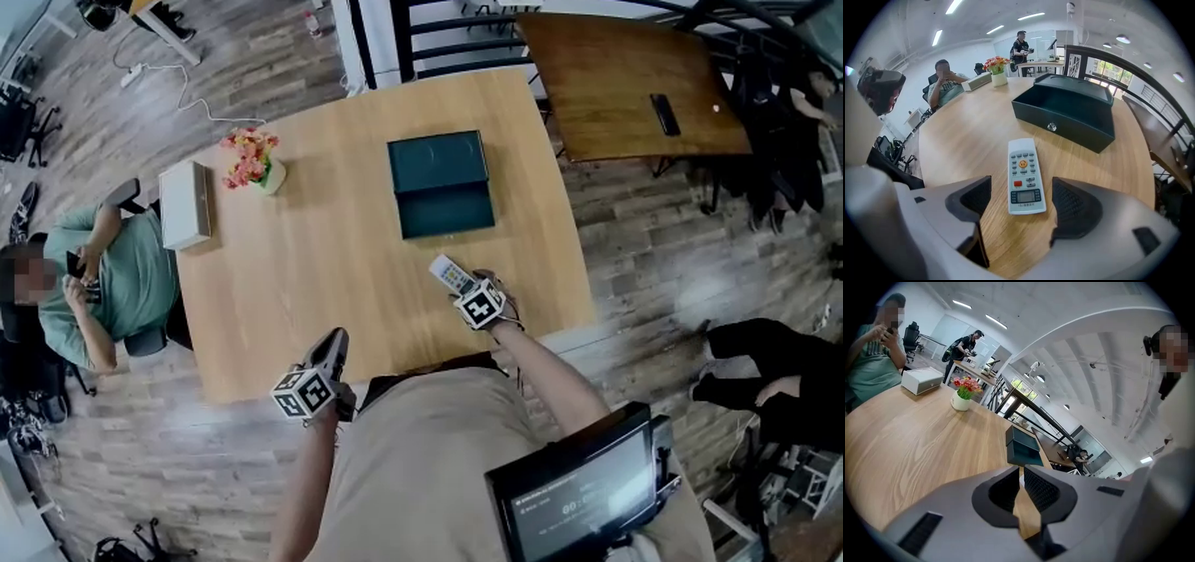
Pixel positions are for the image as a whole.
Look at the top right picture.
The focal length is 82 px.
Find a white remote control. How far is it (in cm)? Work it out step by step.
Position in the image: (1023, 176)
Edge pixels: (1008, 176), (1041, 176)
Size in pixels = 1041 − 1008 = 33 px
True size ≈ 5.4 cm
Depth = focal length × true size / size in pixels = 82 × 5.4 / 33 = 13.4 cm
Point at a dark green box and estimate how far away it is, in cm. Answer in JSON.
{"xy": [1066, 112], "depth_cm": 23.2}
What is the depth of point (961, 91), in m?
0.746
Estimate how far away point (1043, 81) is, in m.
0.245
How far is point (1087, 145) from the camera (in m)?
0.144
